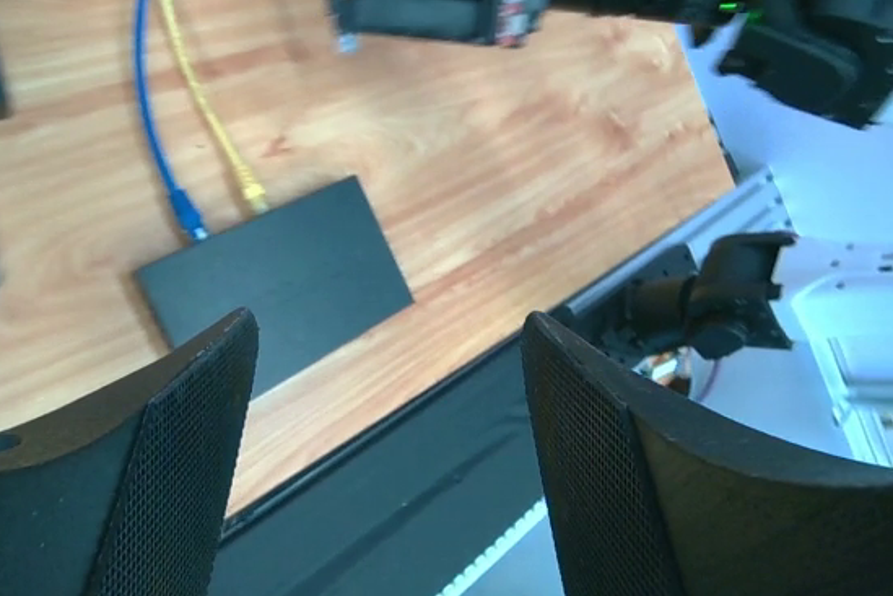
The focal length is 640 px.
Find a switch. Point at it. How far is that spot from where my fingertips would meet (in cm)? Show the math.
Where the fingertips would meet: pixel (388, 326), depth ≈ 14.9 cm
Switch: pixel (277, 280), depth ≈ 39.8 cm
Ahead = object depth − fingertip depth = 39.8 − 14.9 = 24.9 cm
Right of the fingertips ≈ -7.1 cm
Down from the fingertips ≈ 0.6 cm
Total distance = √(ahead² + right² + down²) = √(24.9² + (-7.1)² + 0.6²) = 25.9 cm
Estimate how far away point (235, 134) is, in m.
0.42
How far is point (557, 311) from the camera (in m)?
0.55
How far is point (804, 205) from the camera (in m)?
0.74
